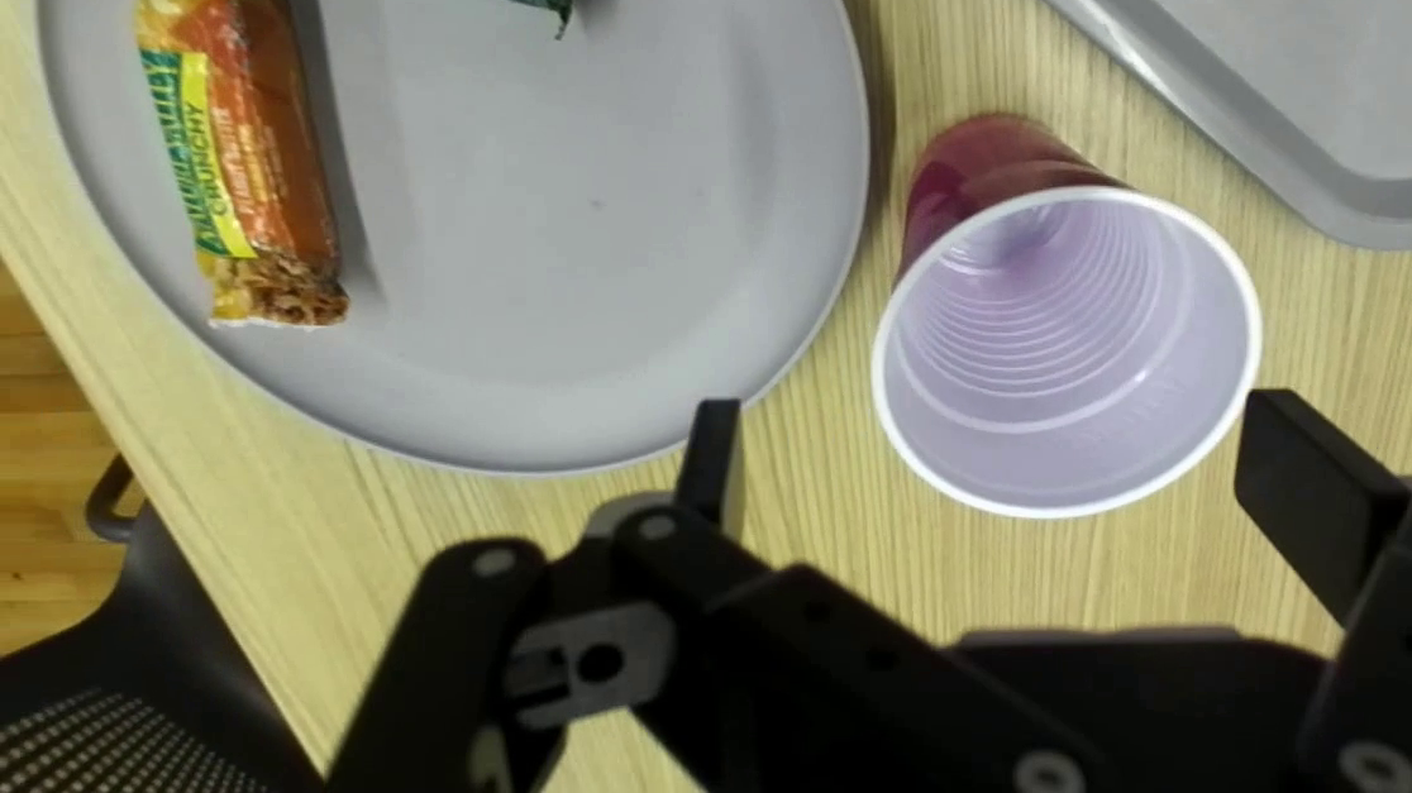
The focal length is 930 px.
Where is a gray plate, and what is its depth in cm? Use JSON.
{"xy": [558, 223], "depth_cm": 32.9}
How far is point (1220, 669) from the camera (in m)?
0.09
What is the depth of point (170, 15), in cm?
26.9
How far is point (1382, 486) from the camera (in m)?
0.13
